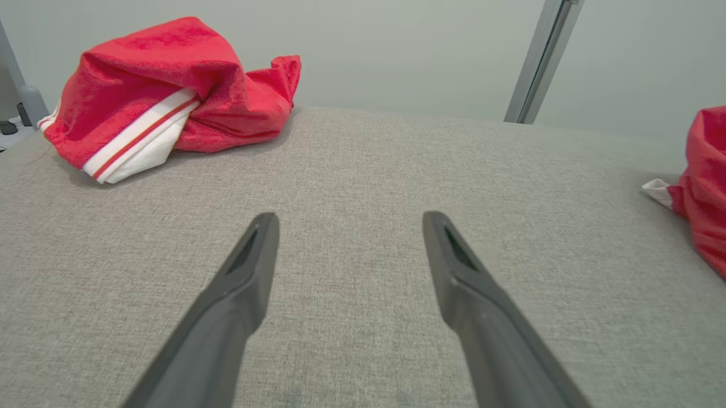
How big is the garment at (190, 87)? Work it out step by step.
Real size ≈ 22.7 cm
Edge pixels: (42, 129), (298, 58)
Size in the image = √((298 - 42)² + (129 - 58)²) = 266 px
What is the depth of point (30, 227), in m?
0.22
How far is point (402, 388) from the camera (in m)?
0.16
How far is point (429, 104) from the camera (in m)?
0.70
